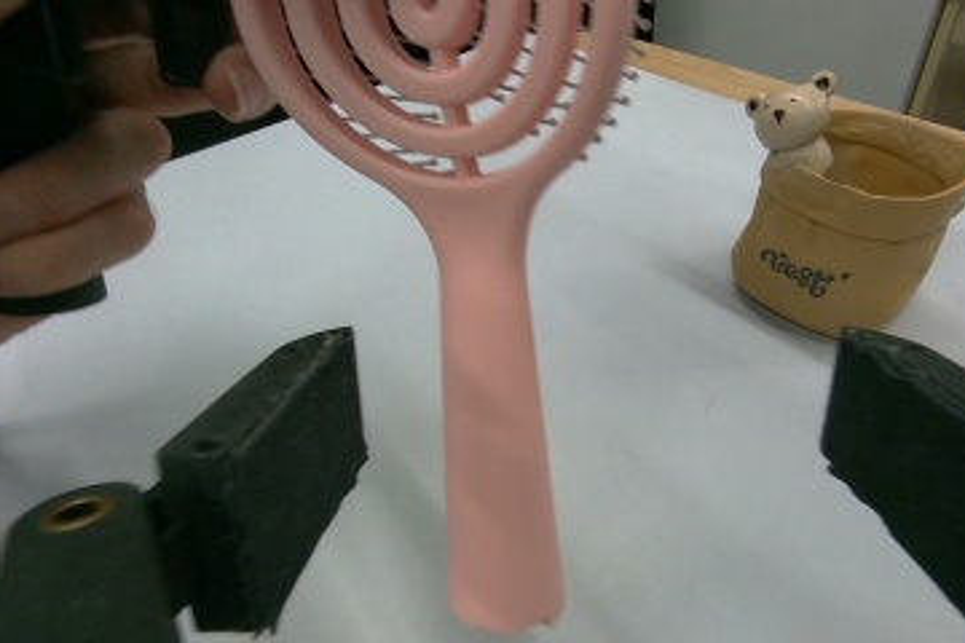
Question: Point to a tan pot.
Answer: 851,221

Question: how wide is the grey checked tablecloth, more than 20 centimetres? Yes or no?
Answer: I can't answer that: there isn't a grey checked tablecloth in the photo.

